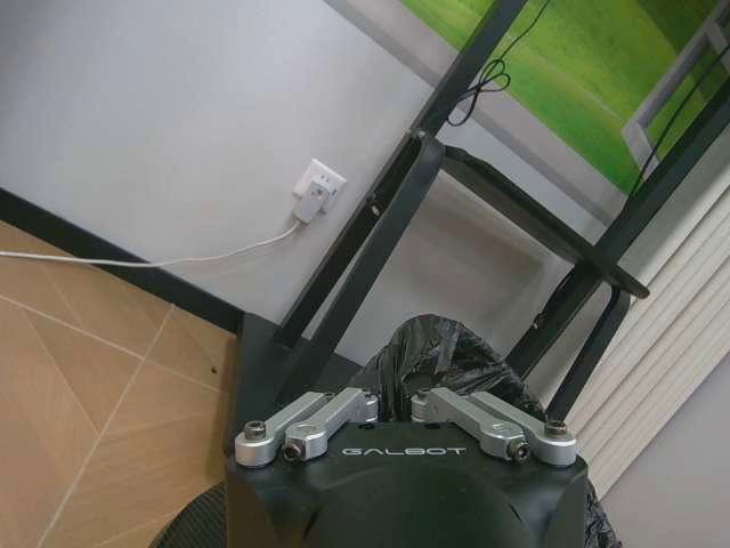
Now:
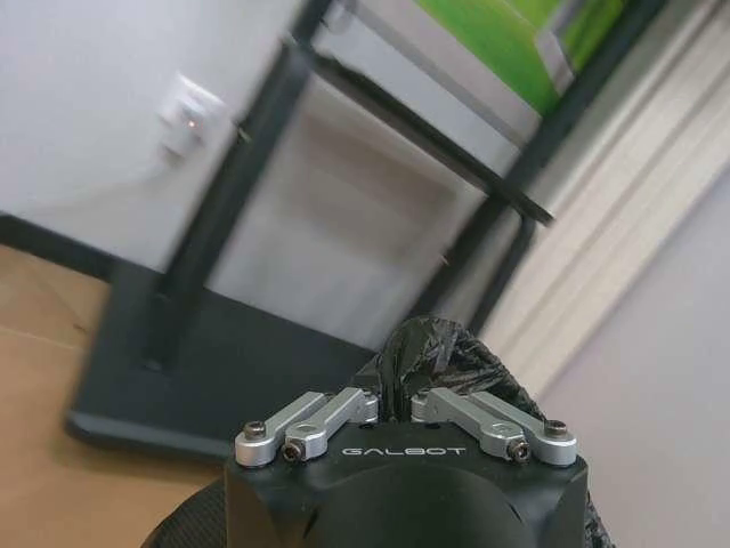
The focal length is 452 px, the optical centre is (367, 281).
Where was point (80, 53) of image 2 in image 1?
[239, 142]
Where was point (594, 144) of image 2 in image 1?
[684, 223]
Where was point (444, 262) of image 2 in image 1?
[533, 326]
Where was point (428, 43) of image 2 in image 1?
[525, 134]
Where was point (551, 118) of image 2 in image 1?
[636, 199]
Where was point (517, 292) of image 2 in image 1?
[606, 362]
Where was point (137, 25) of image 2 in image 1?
[285, 120]
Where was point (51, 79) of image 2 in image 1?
[214, 162]
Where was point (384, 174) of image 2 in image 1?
[479, 245]
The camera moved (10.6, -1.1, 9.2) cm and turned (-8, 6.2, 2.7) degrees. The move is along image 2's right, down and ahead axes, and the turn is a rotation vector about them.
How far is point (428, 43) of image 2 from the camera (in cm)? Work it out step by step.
Match in image 1: (525, 134)
Lens distortion: small
Without the rotation = (525, 134) rotated by (8, -6.2, -2.7) degrees = (471, 60)
Shift in x = 471 - 428 = 43 px
Pixels from centre = 471 - 367 = 104 px
Depth = (focal length · move right - pixels from centre · move ahead) / shift = (452 · 10.6 - 104 · 9.2) / 43 = (4791.2 - 956.8) / 43 = 3834.4 / 43 = 89.2 cm
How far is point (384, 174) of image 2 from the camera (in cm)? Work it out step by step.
Match in image 1: (479, 245)
Lens distortion: small
Without the rotation = (479, 245) rotated by (8, -6.2, -2.7) degrees = (427, 178)
Shift in x = 427 - 384 = 43 px
Pixels from centre = 427 - 367 = 60 px
Depth = (focal length · move right - pixels from centre · move ahead) / shift = (452 · 10.6 - 60 · 9.2) / 43 = (4791.2 - 552) / 43 = 4239.2 / 43 = 98.6 cm
